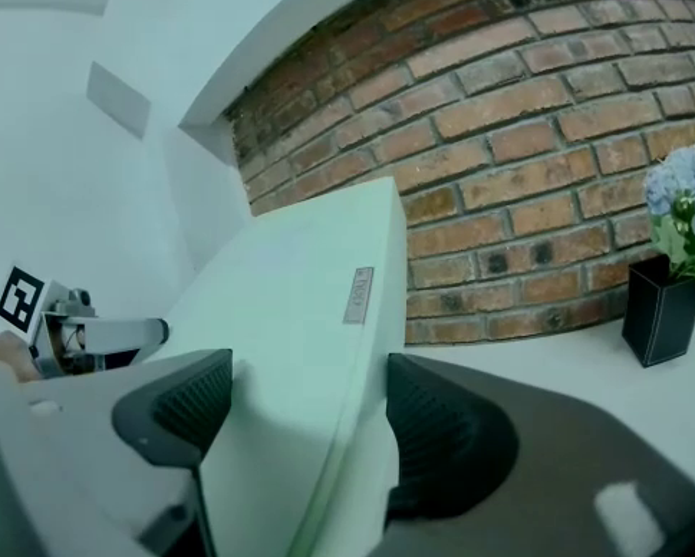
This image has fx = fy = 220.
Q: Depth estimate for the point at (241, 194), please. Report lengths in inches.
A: 20
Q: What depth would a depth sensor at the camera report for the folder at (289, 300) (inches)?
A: 4
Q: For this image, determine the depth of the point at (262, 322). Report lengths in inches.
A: 4
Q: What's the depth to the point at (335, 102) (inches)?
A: 13
